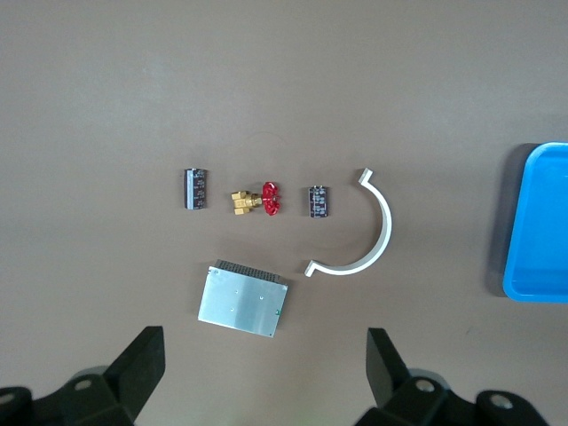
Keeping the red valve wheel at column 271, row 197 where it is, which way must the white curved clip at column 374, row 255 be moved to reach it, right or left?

left

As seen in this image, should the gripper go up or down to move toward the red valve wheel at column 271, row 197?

up

